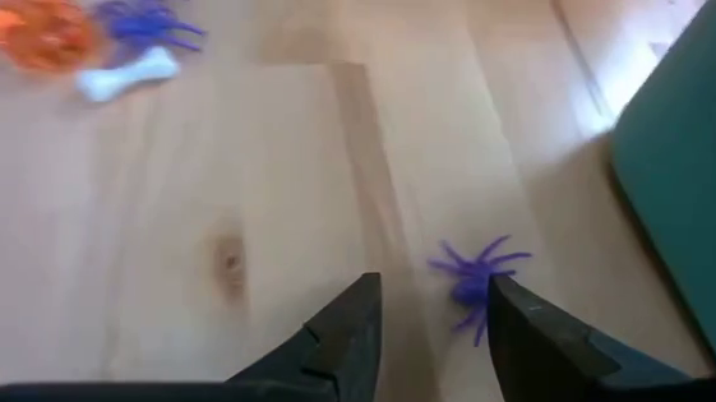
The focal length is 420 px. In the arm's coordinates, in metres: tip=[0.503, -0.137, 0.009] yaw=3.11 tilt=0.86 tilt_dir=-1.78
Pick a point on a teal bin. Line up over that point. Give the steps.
Teal bin: pixel (712, 190)
Where the gripper would land: (435, 305)
Offset right in the picture ≈ 0.064 m
Offset up in the picture ≈ 0.023 m
Picture right, in the arm's axes = (cos(yaw), sin(yaw)) = (cos(3.11), sin(3.11)) = (-1.000, 0.032)
Picture up, in the arm's axes = (-sin(yaw), cos(yaw)) = (-0.032, -1.000)
Move = offset right × picture right + offset up × picture up = 0.064 × (-1.000, 0.032) + 0.023 × (-0.032, -1.000) = (-0.065, -0.021) m
Goal = tip + move = (0.503, -0.137) + (-0.065, -0.021) = (0.438, -0.158) m
Length of the move = √((-0.065)² + (-0.021)²) = 0.068 m
Lined up already (within 0.02 m)? 0.068 ≥ 0.02, so no
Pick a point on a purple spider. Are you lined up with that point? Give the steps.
Purple spider: pixel (475, 285)
Where the gripper would land: (435, 305)
Offset right in the picture ≈ 0.012 m
Offset up in the picture ≈ 0.007 m
Picture right, in the arm's axes = (cos(yaw), sin(yaw)) = (cos(3.11), sin(3.11)) = (-1.000, 0.032)
Picture up, in the arm's axes = (-sin(yaw), cos(yaw)) = (-0.032, -1.000)
Move = offset right × picture right + offset up × picture up = 0.012 × (-1.000, 0.032) + 0.007 × (-0.032, -1.000) = (-0.012, -0.007) m
Goal = tip + move = (0.503, -0.137) + (-0.012, -0.007) = (0.491, -0.144) m
Length of the move = √((-0.012)² + (-0.007)²) = 0.014 m
Lined up (within 0.02 m)? 0.014 < 0.02, so yes
